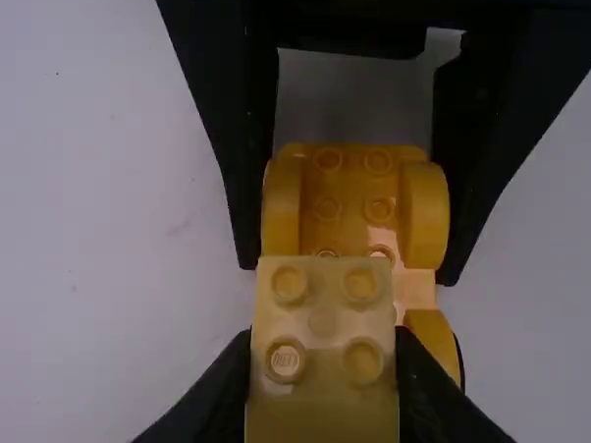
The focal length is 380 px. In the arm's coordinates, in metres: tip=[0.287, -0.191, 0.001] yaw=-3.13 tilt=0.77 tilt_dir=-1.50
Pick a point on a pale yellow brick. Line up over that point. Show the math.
Pale yellow brick: pixel (324, 316)
Spot straight below the gripper: (324, 350)
Error right in the picture ≈ 0.001 m
Error up in the picture ≈ 0.008 m
Picture right, in the arm's axes = (cos(yaw), sin(yaw)) = (cos(-3.13), sin(-3.13)) = (-1.000, -0.012)
Picture up, in the arm's axes = (-sin(yaw), cos(yaw)) = (0.012, -1.000)
Move = error right * picture right + error up * picture up = 0.001 * (-1.000, -0.012) + 0.008 * (0.012, -1.000) = (-0.001, -0.008) m
New position = tip + move = (0.287, -0.191) + (-0.001, -0.008) = (0.286, -0.199) m
Distance to move = sqrt((-0.001)^2 + (-0.008)^2) = 0.008 m
Lined up before the move (within 0.02 m)? 0.008 < 0.02, so yes
